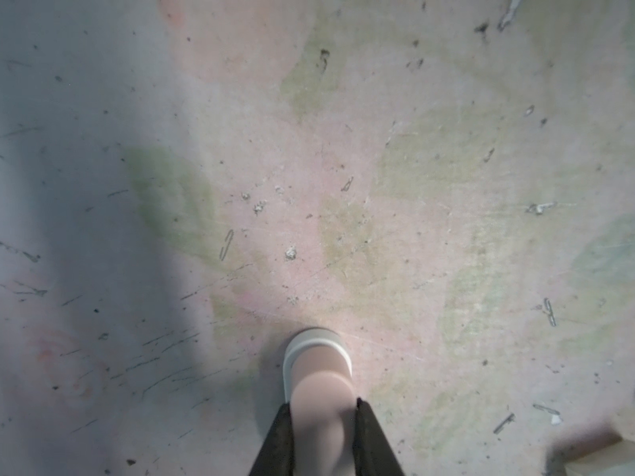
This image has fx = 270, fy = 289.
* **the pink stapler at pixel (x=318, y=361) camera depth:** 3.5 inches
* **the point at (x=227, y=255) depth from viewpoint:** 4.0 inches
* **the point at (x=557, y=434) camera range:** 4.5 inches
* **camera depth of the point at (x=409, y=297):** 4.0 inches
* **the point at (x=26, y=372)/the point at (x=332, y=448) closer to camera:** the point at (x=332, y=448)
